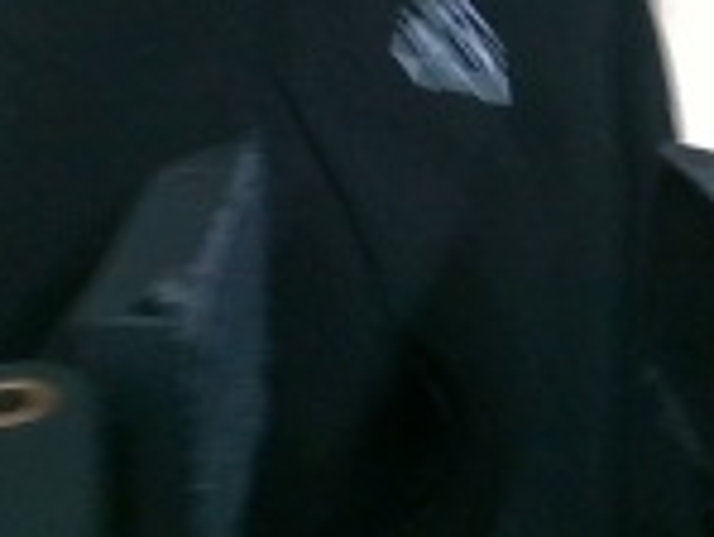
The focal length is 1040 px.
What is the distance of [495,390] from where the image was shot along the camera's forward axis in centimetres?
11.8

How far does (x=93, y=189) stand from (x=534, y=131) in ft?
0.191

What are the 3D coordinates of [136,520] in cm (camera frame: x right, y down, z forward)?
(-1.5, 1.7, 7.5)

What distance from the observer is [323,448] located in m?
0.113

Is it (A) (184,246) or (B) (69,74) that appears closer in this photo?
(A) (184,246)

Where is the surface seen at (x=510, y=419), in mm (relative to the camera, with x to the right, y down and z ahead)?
(17, 16, 116)

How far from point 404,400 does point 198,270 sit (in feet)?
0.144

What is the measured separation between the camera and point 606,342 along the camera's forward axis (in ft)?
0.408

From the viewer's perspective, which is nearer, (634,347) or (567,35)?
(634,347)

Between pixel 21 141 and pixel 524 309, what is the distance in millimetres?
68

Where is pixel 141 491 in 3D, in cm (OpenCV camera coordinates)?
(-1.5, 1.5, 7.5)

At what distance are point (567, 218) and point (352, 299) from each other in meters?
0.031

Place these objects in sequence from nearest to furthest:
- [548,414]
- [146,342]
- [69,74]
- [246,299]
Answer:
1. [146,342]
2. [246,299]
3. [548,414]
4. [69,74]

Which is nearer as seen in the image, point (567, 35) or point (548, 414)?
point (548, 414)

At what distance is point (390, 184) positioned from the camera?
13.0 cm

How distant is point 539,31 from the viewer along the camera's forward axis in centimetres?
14.8

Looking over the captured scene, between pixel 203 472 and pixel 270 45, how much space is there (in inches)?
3.05

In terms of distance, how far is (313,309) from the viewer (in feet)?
0.399

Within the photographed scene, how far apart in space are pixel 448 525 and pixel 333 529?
0.039 ft

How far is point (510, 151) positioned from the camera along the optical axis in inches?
5.39

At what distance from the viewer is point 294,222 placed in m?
0.127

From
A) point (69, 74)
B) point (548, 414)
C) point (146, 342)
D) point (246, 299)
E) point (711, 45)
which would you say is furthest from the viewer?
point (711, 45)

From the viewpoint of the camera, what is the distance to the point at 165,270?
80mm
